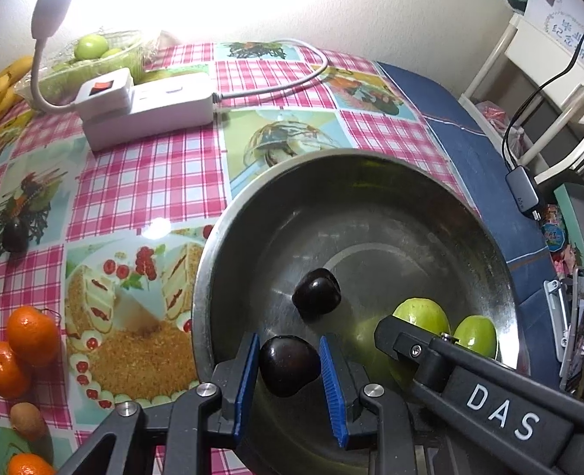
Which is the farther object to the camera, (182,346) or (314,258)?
(314,258)

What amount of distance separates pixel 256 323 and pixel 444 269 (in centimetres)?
15.1

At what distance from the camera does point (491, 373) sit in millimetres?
38

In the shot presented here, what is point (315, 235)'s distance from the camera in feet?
0.567

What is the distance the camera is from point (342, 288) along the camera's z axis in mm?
160

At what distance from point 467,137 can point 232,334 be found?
1.360ft

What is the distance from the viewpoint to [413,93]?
340 mm

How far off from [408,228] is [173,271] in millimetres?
172

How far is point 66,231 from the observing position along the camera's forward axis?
5.40 inches

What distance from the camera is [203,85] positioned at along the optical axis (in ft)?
0.617

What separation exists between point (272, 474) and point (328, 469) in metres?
0.038

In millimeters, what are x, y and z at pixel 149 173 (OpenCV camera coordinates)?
(-104, -50, 172)

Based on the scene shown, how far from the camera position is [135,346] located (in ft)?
0.388

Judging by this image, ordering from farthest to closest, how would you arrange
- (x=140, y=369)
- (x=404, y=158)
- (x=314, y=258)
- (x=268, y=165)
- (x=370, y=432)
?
(x=404, y=158)
(x=268, y=165)
(x=314, y=258)
(x=140, y=369)
(x=370, y=432)

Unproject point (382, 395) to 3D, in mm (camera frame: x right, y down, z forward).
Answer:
(28, 47, 67)

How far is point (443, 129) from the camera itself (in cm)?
30.6

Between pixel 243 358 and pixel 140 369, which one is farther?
pixel 140 369

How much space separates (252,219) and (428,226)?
143 mm

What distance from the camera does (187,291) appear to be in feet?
0.458

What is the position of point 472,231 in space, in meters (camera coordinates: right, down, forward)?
(0.147, -0.009, 0.180)

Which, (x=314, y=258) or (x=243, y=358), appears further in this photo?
(x=314, y=258)

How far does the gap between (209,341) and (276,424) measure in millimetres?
56

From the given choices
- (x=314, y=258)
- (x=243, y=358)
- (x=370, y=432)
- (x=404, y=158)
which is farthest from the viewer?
(x=404, y=158)
